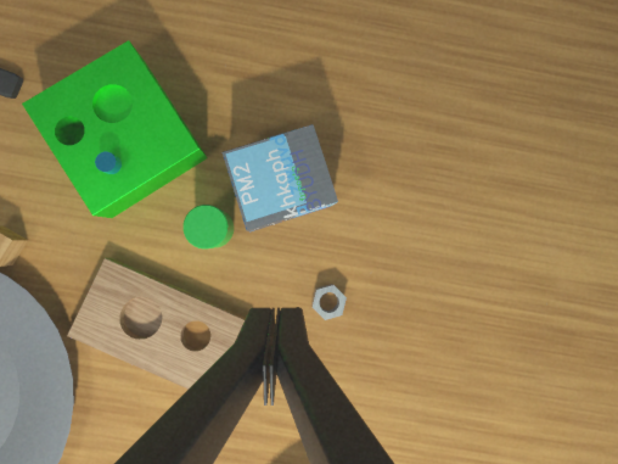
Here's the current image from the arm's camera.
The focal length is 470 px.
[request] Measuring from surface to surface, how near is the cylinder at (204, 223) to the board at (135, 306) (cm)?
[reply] approx. 4.1 centimeters
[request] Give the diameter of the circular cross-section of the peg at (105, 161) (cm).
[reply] approx. 1.5 centimeters
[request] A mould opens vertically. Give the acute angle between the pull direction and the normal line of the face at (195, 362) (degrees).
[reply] approx. 0°
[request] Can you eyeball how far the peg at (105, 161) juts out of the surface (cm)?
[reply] approx. 1.3 centimeters
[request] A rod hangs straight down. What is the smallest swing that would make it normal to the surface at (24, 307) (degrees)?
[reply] approx. 17°
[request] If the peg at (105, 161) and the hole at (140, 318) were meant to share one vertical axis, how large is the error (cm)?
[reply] approx. 12.1 centimeters
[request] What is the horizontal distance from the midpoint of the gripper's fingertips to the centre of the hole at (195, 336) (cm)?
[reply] approx. 8.2 centimeters
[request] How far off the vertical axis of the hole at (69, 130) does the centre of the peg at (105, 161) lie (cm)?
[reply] approx. 4.1 centimeters
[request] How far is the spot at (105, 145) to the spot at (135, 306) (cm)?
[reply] approx. 13.4 centimeters
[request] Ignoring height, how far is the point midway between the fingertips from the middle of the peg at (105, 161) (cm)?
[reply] approx. 15.4 centimeters
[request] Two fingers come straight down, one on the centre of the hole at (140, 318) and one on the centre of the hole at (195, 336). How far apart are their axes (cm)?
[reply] approx. 4.6 centimeters
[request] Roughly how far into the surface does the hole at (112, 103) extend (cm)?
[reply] approx. 0.6 centimeters
